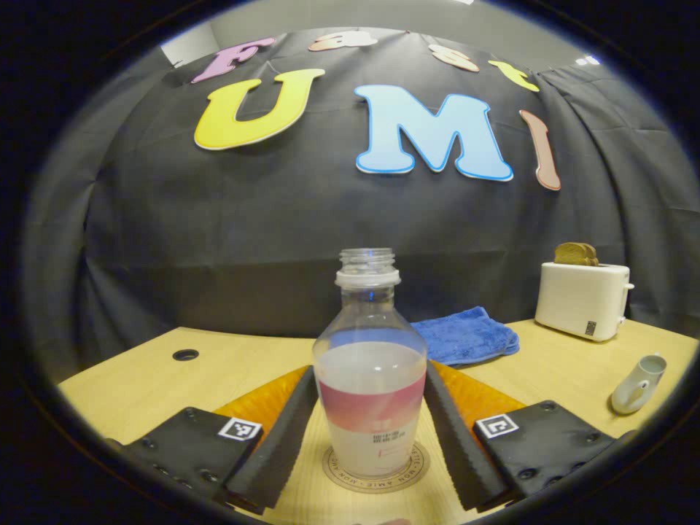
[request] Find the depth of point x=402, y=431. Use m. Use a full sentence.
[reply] From the viewpoint of this photo, point x=402, y=431 is 0.103m away.
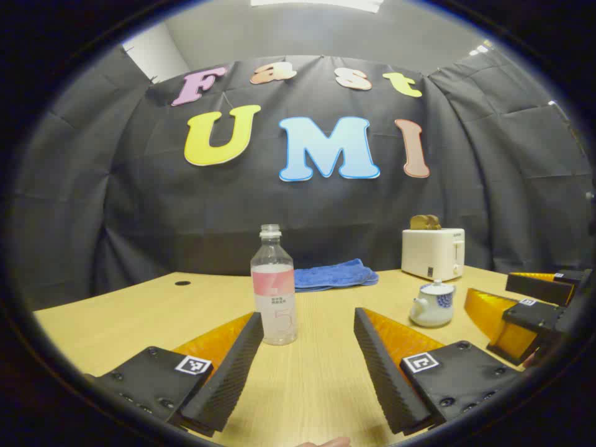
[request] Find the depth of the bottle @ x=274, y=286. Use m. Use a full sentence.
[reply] From the viewpoint of this photo, the bottle @ x=274, y=286 is 0.273m away.
